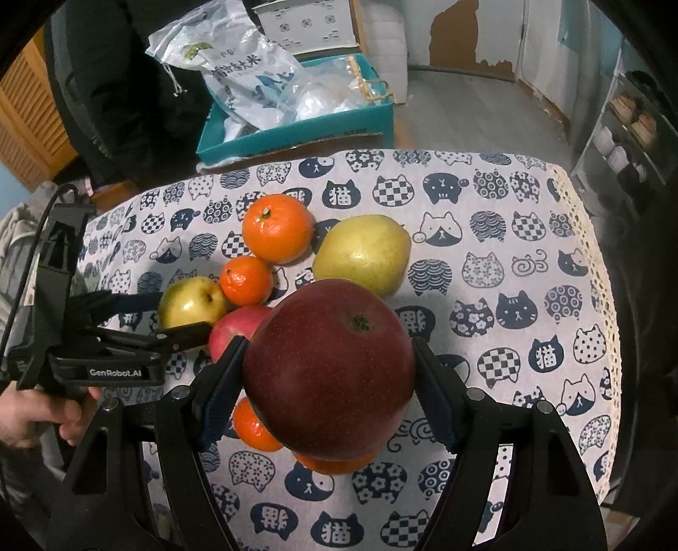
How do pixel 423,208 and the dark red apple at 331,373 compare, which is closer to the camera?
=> The dark red apple at 331,373.
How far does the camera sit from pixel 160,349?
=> 138 millimeters.
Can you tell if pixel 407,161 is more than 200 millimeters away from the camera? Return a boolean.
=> true
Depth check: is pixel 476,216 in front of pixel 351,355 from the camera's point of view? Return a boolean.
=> false
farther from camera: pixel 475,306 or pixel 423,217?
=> My answer is pixel 423,217.
